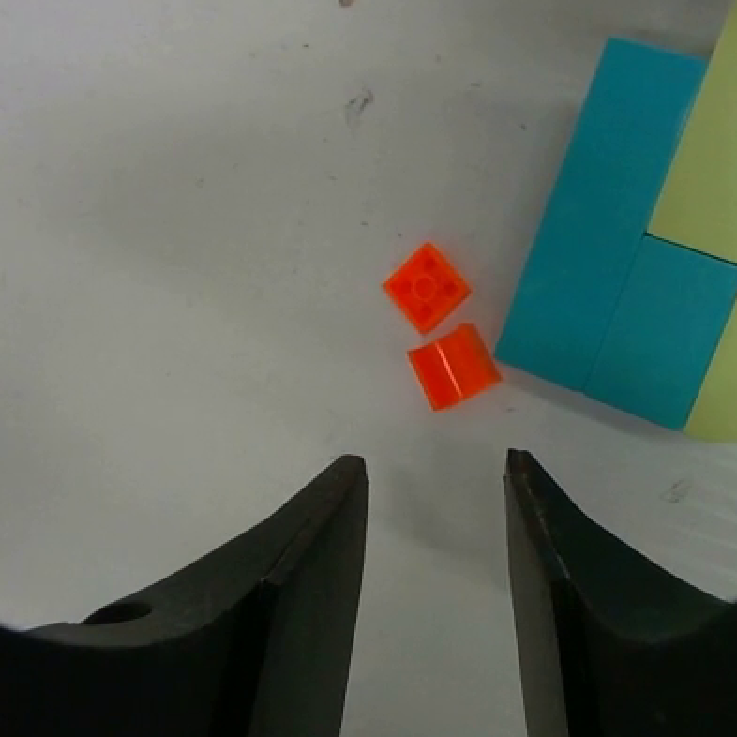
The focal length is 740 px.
(1) Along the approach direction, how far is the small teal-blue brick near [679, 291] past the fingertips?
Solution: 1.6 centimetres.
(2) The small teal-blue brick near [679, 291] - right of the hand or not?
A) Yes
B) No
Solution: A) Yes
